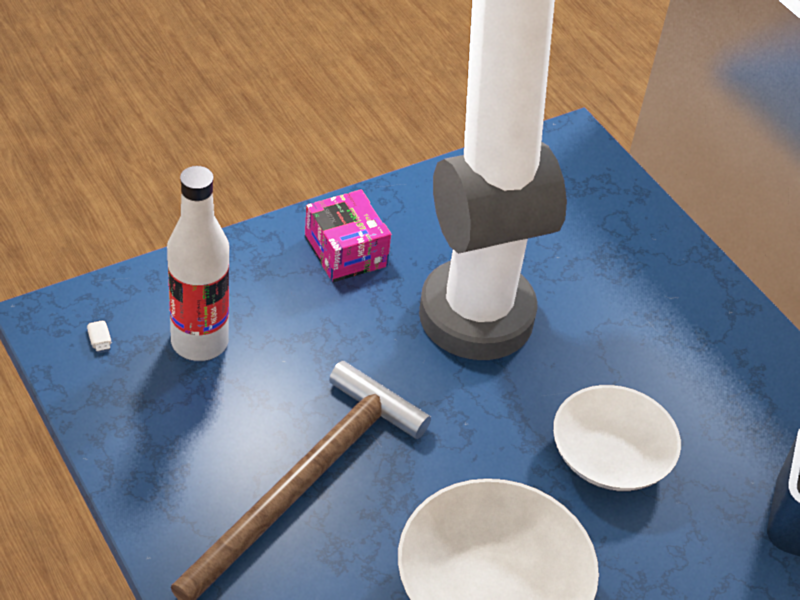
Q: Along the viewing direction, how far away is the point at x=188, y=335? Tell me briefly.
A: Maybe 1.51 metres.
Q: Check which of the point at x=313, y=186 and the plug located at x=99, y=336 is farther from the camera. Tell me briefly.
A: The point at x=313, y=186, it's more distant.
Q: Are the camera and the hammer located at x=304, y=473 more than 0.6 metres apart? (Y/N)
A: Y
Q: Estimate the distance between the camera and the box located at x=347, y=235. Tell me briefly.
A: Its depth is about 1.60 metres.
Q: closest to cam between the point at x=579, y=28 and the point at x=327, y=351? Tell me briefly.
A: The closer one is the point at x=327, y=351.
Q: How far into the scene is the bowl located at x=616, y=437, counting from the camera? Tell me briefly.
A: It's roughly 1.51 metres from the lens.
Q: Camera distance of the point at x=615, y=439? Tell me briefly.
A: 1.51 metres.
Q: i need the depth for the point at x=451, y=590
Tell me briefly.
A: The depth is 1.37 metres.
